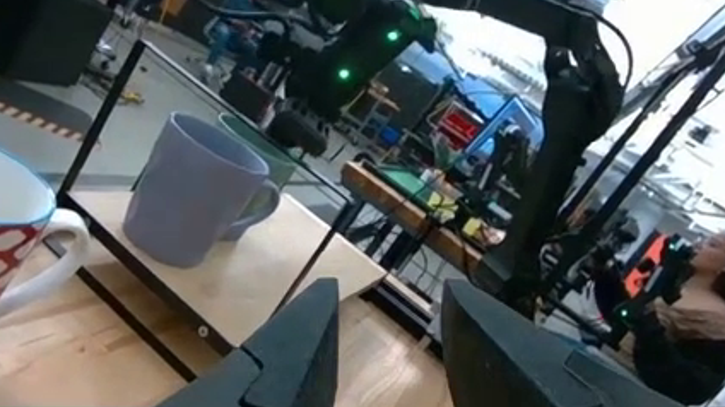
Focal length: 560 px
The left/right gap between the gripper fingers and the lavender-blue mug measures 11.5 centimeters left.
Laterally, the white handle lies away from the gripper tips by 18.4 centimeters left.
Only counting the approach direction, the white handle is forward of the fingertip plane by 17.7 centimeters.
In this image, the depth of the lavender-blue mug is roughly 40.2 centimeters.
